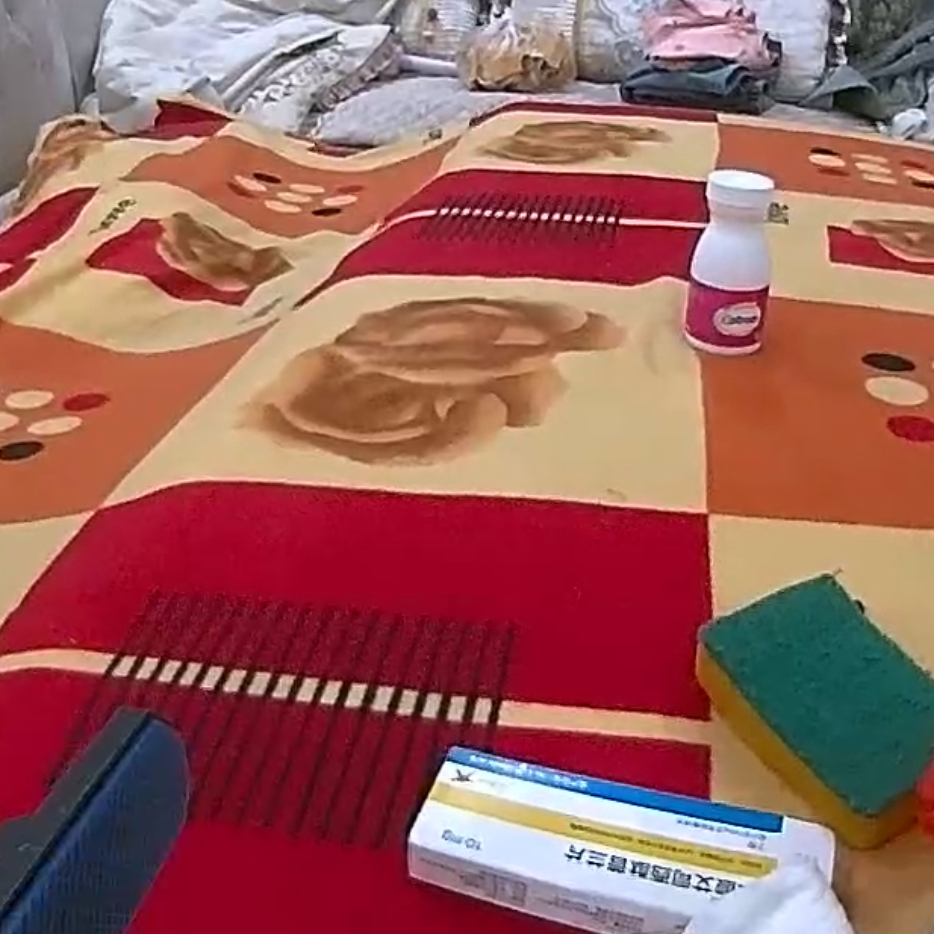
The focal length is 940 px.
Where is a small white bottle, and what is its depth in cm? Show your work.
Location: (728, 262)
Edge pixels: (722, 353), (739, 170)
Span in pixels = sqrt((739 - 722)^2 + (353 - 170)^2) = 184 px
True span: about 11.0 cm
Distance from the camera = focal length * true span / span in pixels = 940 * 11.0 / 184 = 56.2 cm
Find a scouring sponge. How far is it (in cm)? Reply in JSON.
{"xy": [813, 686], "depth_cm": 31.0}
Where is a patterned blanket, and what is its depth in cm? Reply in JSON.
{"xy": [333, 460], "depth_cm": 45.1}
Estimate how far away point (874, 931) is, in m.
0.25
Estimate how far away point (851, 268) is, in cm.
68.9
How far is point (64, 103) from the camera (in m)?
1.30
